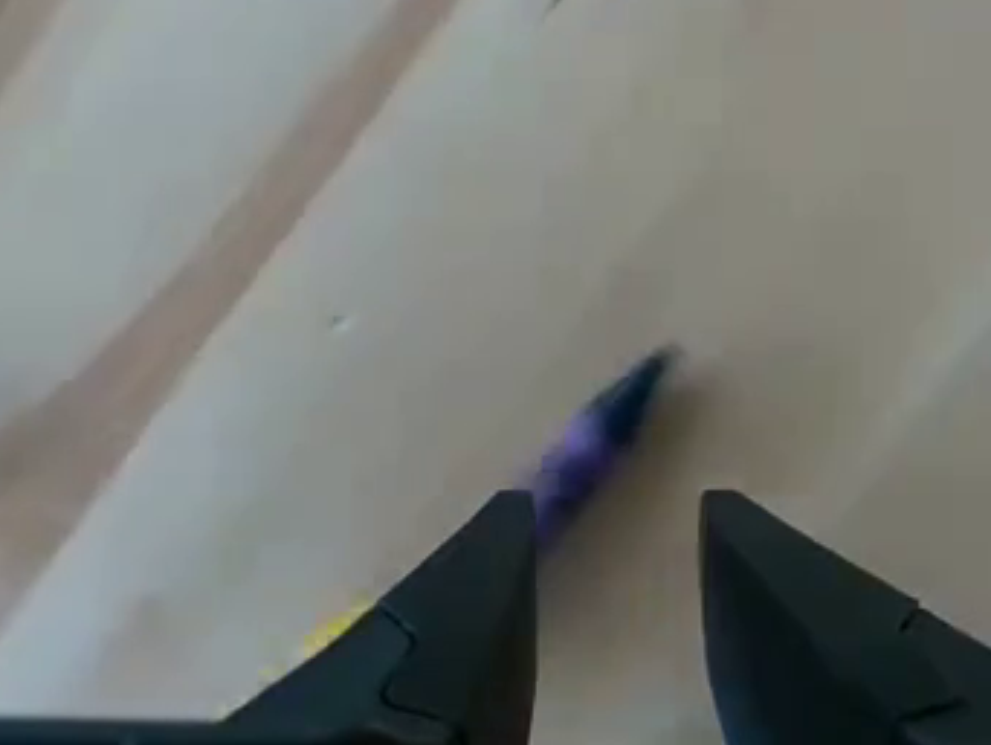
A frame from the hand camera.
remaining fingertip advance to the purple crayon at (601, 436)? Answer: For the fingertips to be even with the purple crayon at (601, 436), the arm must advance 2 cm.
